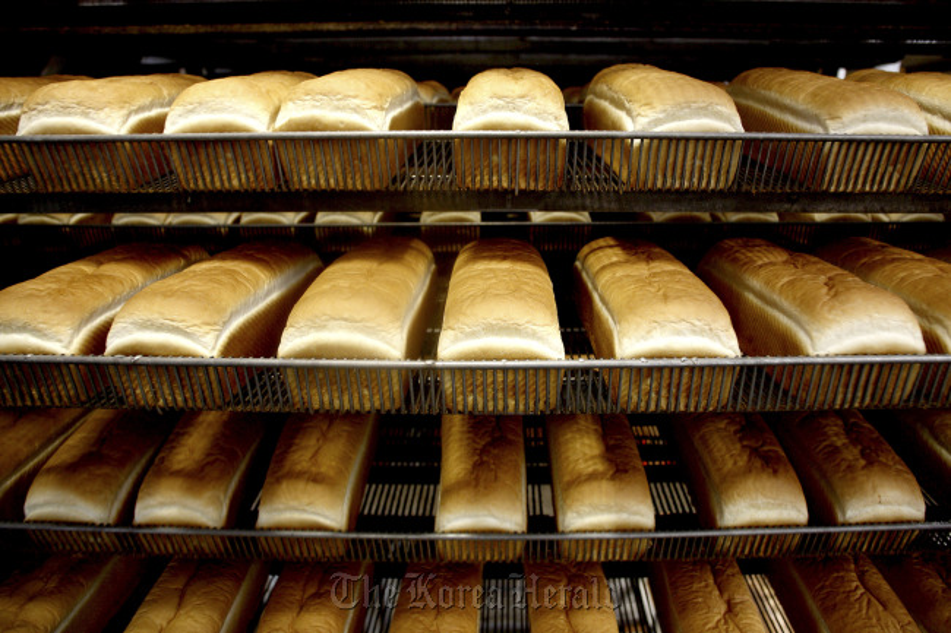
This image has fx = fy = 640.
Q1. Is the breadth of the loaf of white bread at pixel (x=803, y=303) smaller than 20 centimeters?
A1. Yes.

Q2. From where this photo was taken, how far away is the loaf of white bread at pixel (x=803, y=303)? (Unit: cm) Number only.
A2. 62.7

